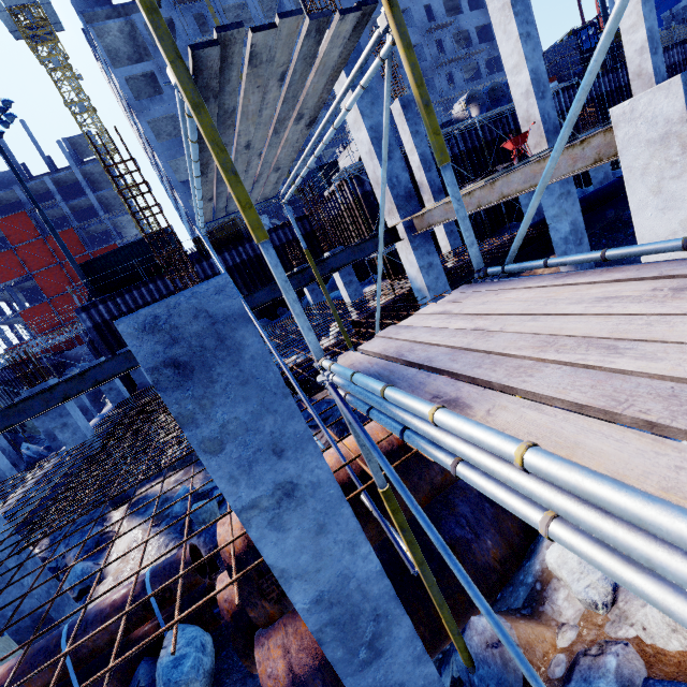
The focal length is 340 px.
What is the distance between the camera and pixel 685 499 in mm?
642

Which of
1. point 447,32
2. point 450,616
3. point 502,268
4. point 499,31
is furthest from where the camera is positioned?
point 447,32

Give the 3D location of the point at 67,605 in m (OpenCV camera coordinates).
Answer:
(-5.18, 4.92, 6.43)

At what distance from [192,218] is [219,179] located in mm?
36789

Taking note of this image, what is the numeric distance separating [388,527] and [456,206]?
2.81 metres

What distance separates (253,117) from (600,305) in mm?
2988

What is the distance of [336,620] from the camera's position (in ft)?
7.61

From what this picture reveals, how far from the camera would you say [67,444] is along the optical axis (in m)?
10.1

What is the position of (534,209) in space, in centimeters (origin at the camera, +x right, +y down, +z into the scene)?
(121, -85, 218)

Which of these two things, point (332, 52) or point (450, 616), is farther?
point (450, 616)

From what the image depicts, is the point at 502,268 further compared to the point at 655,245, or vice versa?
the point at 502,268

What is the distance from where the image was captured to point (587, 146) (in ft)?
14.0

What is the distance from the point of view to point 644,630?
2.40 meters

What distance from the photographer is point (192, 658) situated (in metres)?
4.57

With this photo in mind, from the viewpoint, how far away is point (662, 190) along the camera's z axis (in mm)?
3607

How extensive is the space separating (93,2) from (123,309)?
41719mm

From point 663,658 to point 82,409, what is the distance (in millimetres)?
28360

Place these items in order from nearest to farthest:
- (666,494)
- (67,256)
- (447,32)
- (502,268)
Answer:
(666,494)
(502,268)
(67,256)
(447,32)

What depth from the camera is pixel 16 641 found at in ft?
19.2

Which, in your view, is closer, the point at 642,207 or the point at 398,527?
the point at 398,527

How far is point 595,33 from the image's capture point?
26672mm

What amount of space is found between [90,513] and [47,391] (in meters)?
7.64

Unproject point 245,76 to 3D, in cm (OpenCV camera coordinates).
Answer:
(-68, -184, 237)
